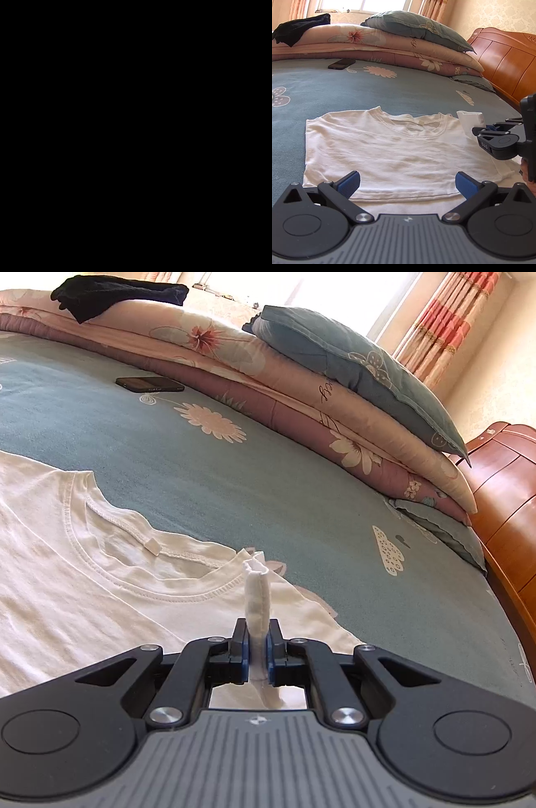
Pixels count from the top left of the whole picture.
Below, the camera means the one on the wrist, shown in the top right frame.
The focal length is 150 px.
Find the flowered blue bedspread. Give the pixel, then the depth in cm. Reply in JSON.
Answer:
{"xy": [278, 130], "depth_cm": 21.8}

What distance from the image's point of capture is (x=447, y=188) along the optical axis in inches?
8.96

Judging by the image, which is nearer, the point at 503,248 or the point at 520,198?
the point at 503,248

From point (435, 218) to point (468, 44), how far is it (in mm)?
1134

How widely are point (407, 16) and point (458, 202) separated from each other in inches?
33.46

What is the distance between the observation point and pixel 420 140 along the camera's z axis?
1.017ft

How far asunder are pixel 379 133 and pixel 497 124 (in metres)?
0.228

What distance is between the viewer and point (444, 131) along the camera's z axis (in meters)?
0.361

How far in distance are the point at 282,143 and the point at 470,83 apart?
1067 mm

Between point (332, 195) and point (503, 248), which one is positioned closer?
point (503, 248)

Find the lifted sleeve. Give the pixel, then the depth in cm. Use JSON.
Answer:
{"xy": [470, 122], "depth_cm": 29.6}

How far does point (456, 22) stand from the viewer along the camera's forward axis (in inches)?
68.95

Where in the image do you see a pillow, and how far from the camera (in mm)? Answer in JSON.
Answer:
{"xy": [415, 30], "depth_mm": 695}

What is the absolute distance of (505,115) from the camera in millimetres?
643

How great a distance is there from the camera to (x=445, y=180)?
241mm

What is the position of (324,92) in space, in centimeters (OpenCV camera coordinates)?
(-22.0, -11.1, 36.6)

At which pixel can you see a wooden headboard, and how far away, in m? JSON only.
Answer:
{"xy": [521, 61], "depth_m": 0.796}

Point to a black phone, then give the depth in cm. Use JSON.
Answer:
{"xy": [341, 64], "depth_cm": 60.2}

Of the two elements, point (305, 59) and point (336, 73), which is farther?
point (305, 59)

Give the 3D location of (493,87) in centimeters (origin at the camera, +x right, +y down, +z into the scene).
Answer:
(72.3, -36.4, 103.8)

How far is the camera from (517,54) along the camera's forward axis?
2.743 ft

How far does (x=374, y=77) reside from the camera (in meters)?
0.542

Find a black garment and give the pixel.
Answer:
[300, 26]
